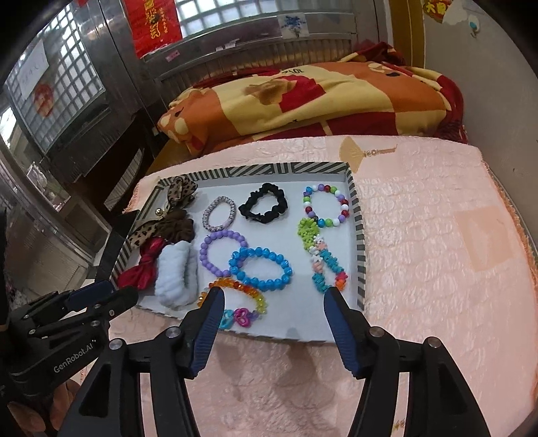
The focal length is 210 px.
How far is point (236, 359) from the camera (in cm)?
18.5
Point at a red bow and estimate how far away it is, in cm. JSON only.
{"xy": [139, 276], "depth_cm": 23.9}
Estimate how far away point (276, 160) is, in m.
0.323
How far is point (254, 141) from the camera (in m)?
0.347
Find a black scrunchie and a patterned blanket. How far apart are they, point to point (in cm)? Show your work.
Black scrunchie: pixel (277, 210), depth ≈ 25.9 cm
Patterned blanket: pixel (359, 94), depth ≈ 26.0 cm
Offset across the image ≈ 24.5 cm
Depth offset = 26.0 - 25.9 = 0.1 cm
Total distance = √(offset across the image² + depth offset²) = √(24.5² + 0.1²) = 24.5 cm
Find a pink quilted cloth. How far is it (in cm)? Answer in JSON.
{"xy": [286, 383], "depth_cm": 16.4}
